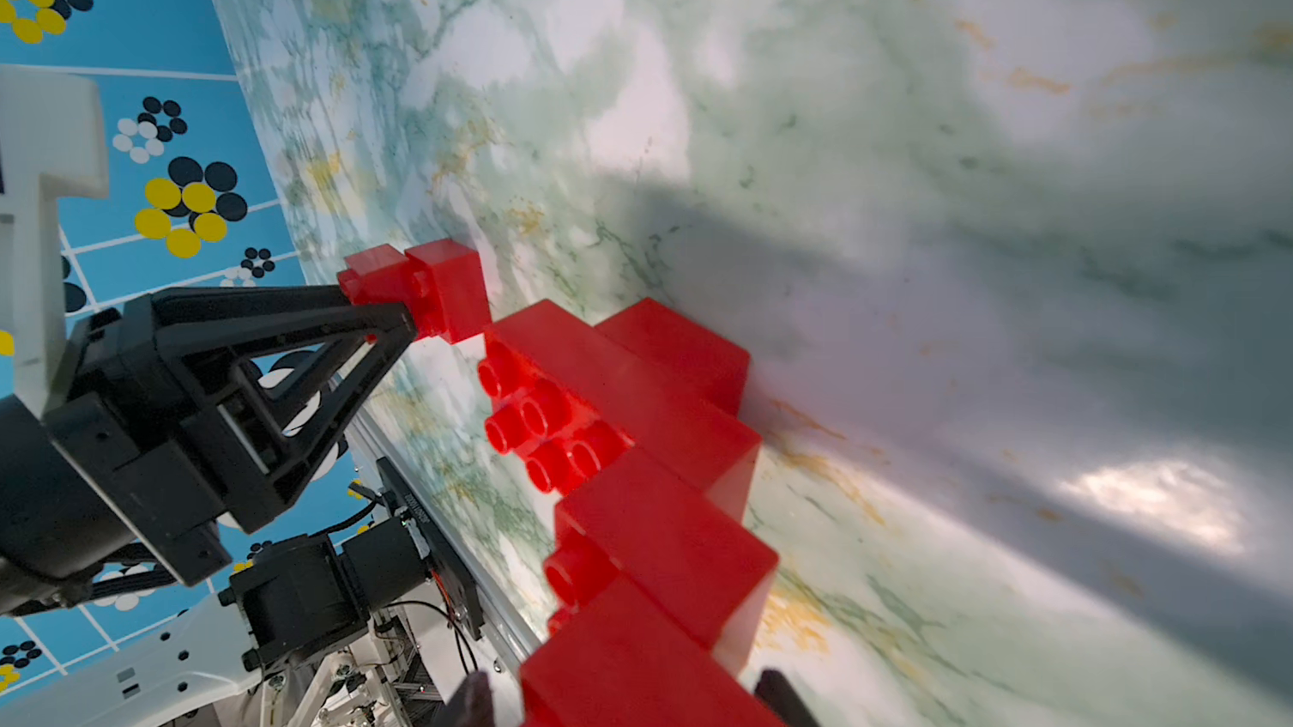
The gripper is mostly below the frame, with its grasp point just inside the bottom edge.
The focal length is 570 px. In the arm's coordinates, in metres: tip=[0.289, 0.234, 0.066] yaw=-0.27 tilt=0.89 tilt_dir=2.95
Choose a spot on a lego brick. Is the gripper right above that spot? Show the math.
Lego brick: at (636, 524)
Where the gripper would land: (825, 528)
Error right in the picture ≈ -0.005 m
Error up in the picture ≈ 0.028 m
Picture right, in the arm's axes = (cos(yaw), sin(yaw)) = (cos(-0.27), sin(-0.27)) = (0.964, -0.267)
Picture up, in the arm's axes = (-sin(yaw), cos(yaw)) = (0.267, 0.964)
Move = error right * picture right + error up * picture up = -0.005 * (0.964, -0.267) + 0.028 * (0.267, 0.964) = (0.003, 0.028) m
Goal = tip + move = (0.289, 0.234) + (0.003, 0.028) = (0.292, 0.262) m
Length of the move = sqrt(0.003^2 + 0.028^2) = 0.028 m
Lined up (within 0.02 m)? 0.028 >= 0.02, so no
